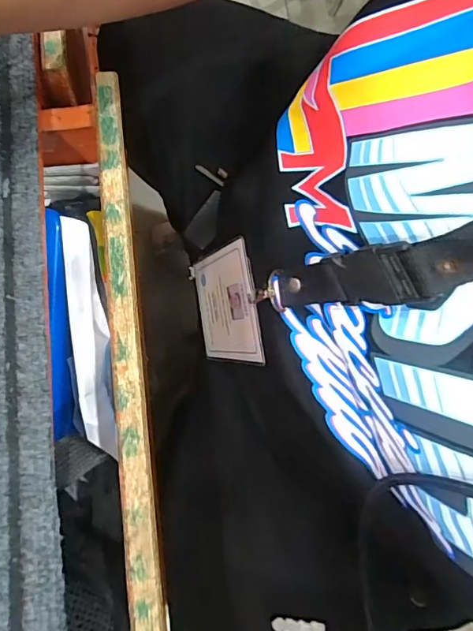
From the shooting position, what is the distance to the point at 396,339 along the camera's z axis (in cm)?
26.9

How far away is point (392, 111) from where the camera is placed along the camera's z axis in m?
0.249

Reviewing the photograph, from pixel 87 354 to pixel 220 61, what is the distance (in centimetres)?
34.0

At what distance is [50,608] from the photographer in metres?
0.257

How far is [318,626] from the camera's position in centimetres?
46.0

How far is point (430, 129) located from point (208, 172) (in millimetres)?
283

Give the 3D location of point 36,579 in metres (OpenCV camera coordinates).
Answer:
(-0.110, 0.134, 0.256)

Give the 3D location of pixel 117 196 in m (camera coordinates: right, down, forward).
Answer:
(-0.077, -0.079, 0.271)

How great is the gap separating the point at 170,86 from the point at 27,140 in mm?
253

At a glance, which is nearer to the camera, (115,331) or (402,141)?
(402,141)

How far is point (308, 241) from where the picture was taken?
1.054 feet

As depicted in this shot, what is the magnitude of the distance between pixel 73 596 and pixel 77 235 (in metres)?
0.238

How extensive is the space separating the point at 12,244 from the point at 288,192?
0.191 m

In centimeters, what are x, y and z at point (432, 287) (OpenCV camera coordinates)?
(9.0, -2.1, 25.5)

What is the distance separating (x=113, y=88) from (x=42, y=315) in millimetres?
157

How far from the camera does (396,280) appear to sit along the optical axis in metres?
0.266

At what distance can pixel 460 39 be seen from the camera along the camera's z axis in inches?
8.42

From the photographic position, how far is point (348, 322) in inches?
11.70

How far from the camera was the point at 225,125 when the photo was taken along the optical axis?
1.587ft
